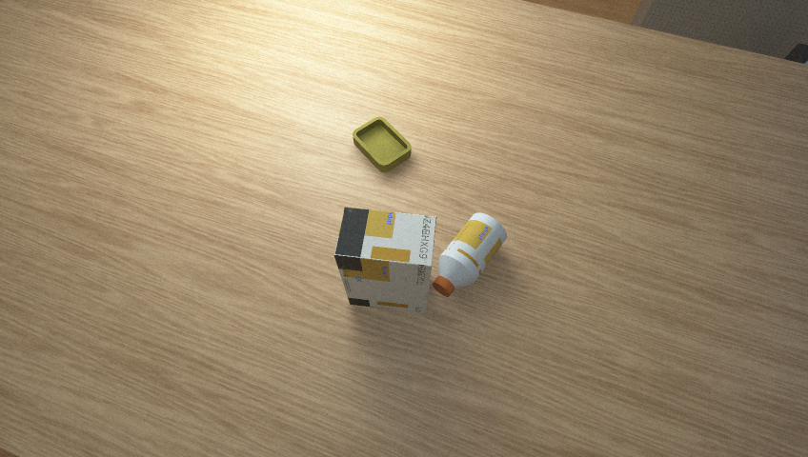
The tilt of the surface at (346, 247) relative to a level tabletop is 0 degrees.
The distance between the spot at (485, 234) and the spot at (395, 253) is 0.18 meters.
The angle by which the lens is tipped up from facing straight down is 28 degrees.
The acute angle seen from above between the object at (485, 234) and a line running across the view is 52 degrees.
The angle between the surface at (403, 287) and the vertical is 0 degrees.
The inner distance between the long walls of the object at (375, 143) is 0.05 meters.
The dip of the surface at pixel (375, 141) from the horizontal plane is 0 degrees.
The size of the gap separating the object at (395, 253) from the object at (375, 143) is 0.17 meters.
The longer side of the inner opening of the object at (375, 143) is 0.08 meters.
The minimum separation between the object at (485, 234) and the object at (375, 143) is 0.16 meters.
